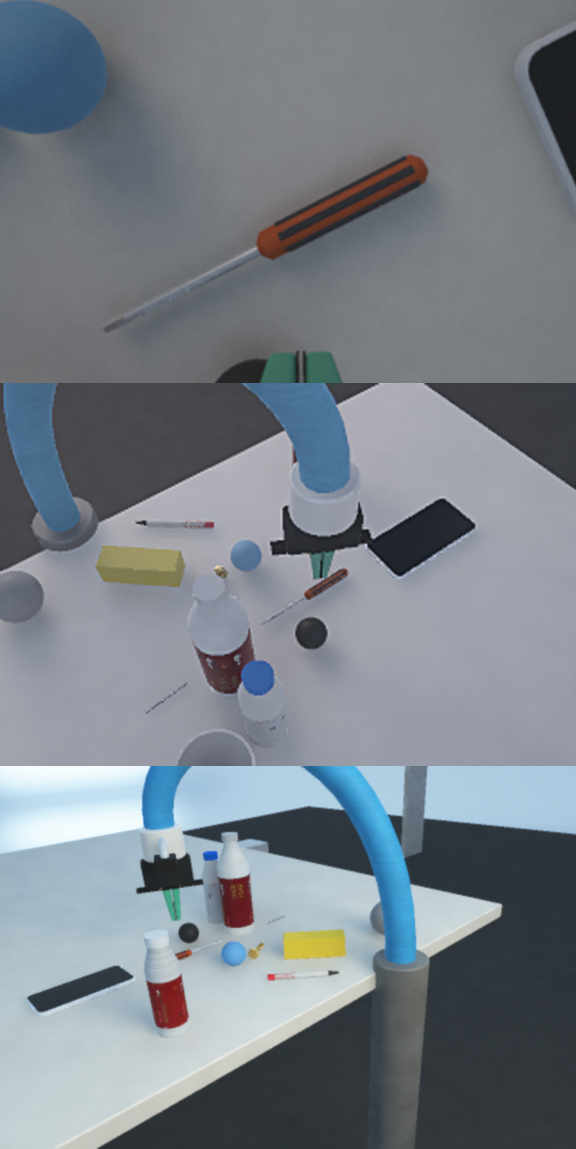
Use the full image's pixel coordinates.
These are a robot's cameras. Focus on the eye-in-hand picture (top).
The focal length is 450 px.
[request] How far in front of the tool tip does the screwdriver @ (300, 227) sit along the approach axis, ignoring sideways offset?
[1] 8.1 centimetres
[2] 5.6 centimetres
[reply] 2
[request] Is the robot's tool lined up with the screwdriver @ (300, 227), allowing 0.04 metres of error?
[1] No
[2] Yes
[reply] 2
